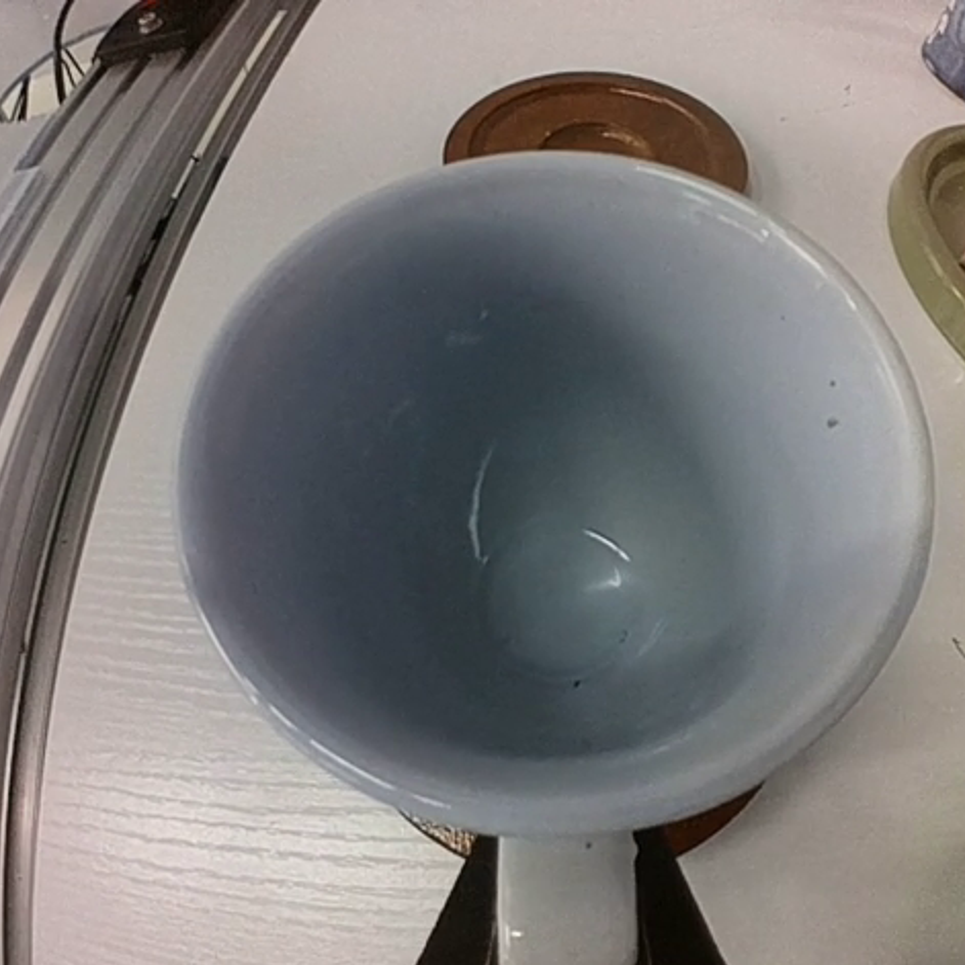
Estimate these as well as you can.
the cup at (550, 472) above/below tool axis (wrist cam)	up: 38 mm
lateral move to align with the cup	left: 3 mm
